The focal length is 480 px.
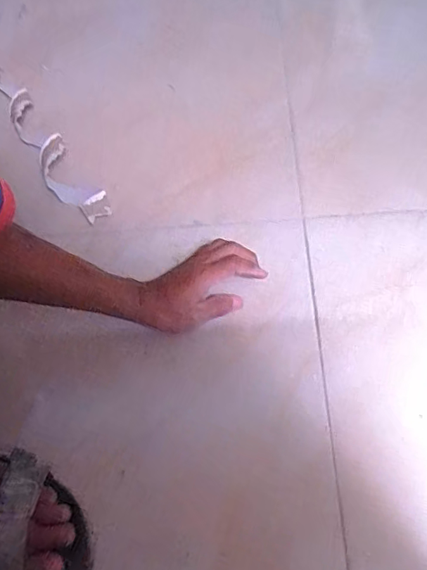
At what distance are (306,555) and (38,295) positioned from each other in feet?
1.163

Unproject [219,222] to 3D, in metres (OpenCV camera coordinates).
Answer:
(0.008, -0.081, 0.622)

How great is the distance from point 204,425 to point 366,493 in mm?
169

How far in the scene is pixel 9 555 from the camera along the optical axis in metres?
0.432

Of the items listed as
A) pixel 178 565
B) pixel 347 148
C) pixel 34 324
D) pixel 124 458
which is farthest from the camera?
pixel 347 148

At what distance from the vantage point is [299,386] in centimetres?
50.3

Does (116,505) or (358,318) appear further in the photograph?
(358,318)

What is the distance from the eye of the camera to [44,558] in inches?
17.12

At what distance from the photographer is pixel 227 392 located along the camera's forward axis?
515mm

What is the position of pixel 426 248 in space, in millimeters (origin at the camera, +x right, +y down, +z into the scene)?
(257, -44, 570)

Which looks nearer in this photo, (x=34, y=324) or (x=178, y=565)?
(x=178, y=565)

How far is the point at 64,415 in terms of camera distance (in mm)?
509

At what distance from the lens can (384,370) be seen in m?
0.509

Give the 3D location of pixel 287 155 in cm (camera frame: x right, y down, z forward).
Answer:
(10.6, -18.5, 67.3)

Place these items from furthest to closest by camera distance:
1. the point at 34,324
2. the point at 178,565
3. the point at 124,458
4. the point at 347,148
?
the point at 347,148, the point at 34,324, the point at 124,458, the point at 178,565

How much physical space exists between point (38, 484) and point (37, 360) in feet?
0.426

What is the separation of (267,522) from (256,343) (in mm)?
172

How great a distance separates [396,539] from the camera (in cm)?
44.1

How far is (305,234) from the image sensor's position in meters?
0.595

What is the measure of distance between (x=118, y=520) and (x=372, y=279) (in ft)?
1.218

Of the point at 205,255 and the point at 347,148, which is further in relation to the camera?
the point at 347,148

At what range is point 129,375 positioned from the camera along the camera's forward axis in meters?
0.534

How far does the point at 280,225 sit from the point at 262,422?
0.802ft
